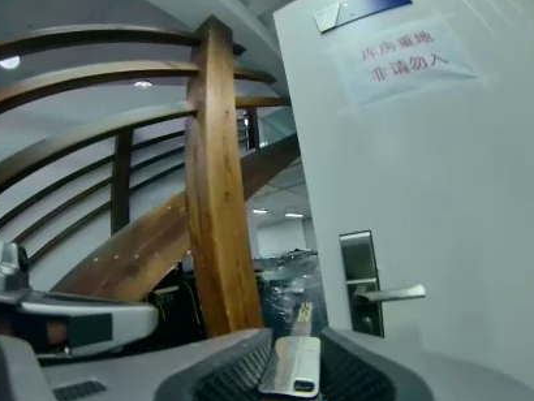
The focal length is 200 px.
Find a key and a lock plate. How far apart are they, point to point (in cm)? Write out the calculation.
Key: at (296, 366), depth ≈ 8.9 cm
Lock plate: at (358, 271), depth ≈ 39.4 cm
Offset across the image ≈ 13.0 cm
Depth offset = 39.4 - 8.9 = 30.5 cm
Total distance = sqrt(offset across the image^2 + depth offset^2) = sqrt(13.0^2 + 30.5^2) = 33.2 cm
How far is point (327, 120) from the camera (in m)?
0.43
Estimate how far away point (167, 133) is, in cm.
171.2
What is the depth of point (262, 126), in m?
3.26
